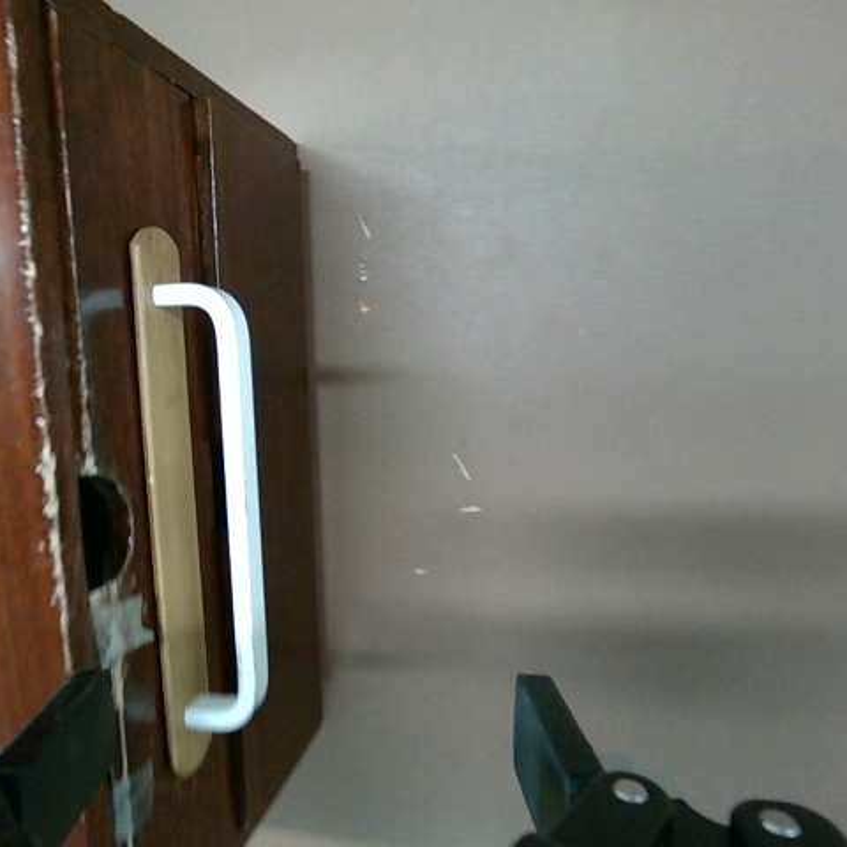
left or right of the jaws: the white handle at pixel [214, 713]
Left, that's it.
Looking down the gripper's axis, how far ahead of the tips is the white handle at pixel [214, 713]?
85 mm.
